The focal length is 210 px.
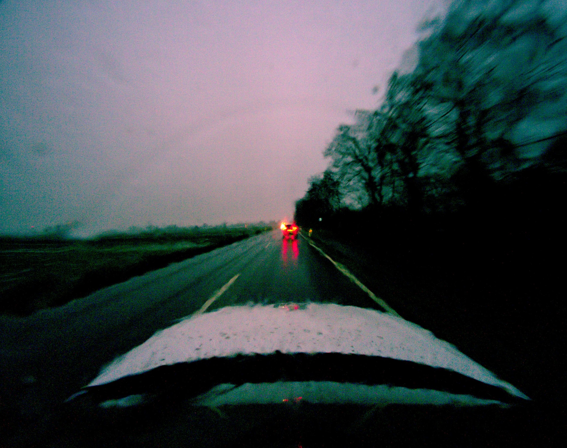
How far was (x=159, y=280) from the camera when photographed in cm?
653

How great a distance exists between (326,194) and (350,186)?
18230 millimetres

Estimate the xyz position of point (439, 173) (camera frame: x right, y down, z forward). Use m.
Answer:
(5.18, -1.66, 7.25)

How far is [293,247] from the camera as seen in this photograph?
23314 millimetres

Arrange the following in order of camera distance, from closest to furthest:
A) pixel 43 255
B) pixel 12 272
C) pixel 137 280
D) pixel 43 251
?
pixel 137 280 → pixel 12 272 → pixel 43 255 → pixel 43 251

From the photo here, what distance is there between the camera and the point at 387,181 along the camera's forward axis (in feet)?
52.6

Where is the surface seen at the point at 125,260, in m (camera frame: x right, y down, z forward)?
(-16.21, 3.72, 21.29)

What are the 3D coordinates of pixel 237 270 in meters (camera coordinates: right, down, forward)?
(-1.68, 1.57, 7.10)

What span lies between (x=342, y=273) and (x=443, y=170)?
16.2 ft

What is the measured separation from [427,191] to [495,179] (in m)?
2.09

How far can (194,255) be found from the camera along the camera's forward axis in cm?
1255

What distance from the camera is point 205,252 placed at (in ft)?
46.4

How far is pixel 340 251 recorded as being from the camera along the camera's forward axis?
12.5 metres

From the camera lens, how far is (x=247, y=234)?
43087 millimetres

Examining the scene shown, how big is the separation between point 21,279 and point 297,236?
21167 mm

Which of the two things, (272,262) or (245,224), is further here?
(245,224)

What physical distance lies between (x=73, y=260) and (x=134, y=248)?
11.3 meters

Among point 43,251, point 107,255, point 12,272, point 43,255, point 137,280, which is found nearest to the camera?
point 137,280

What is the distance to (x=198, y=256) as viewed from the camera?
11.7 meters

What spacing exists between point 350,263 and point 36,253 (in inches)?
1949

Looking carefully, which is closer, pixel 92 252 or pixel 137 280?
pixel 137 280

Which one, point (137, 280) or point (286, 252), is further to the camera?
point (286, 252)

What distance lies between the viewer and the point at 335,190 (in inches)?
1040
